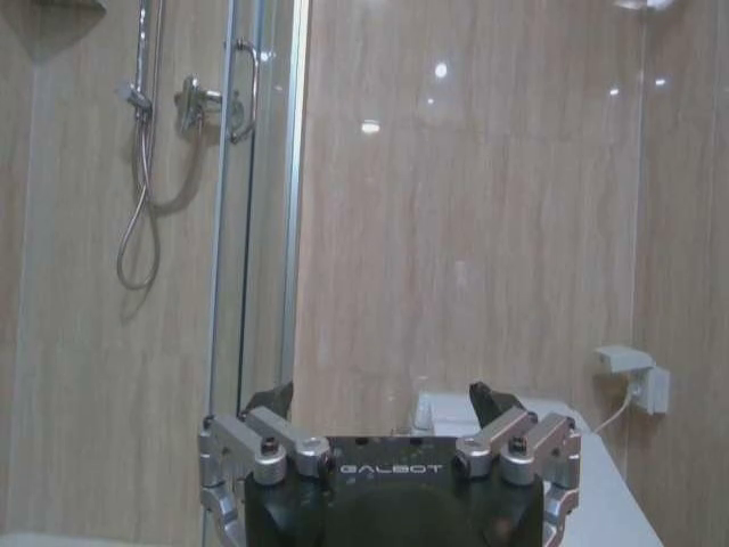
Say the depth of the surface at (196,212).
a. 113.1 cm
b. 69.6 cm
a
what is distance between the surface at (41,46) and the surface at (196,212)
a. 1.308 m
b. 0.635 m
b
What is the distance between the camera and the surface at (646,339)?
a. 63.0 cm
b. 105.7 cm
b
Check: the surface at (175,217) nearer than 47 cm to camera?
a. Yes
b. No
b
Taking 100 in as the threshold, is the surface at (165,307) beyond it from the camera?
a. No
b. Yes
a
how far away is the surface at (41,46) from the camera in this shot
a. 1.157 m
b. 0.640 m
a
